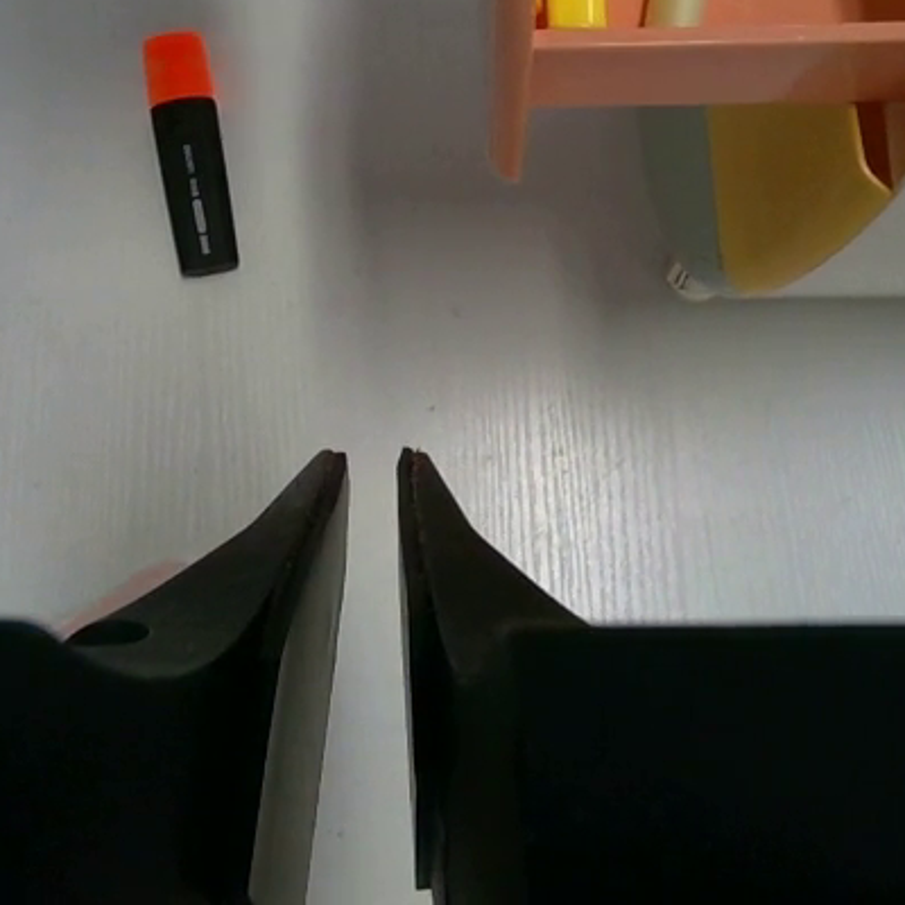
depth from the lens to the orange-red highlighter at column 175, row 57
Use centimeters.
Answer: 36.9 centimeters
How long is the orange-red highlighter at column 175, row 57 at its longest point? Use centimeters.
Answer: 10.4 centimeters
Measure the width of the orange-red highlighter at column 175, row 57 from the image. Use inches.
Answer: 1.0 inches
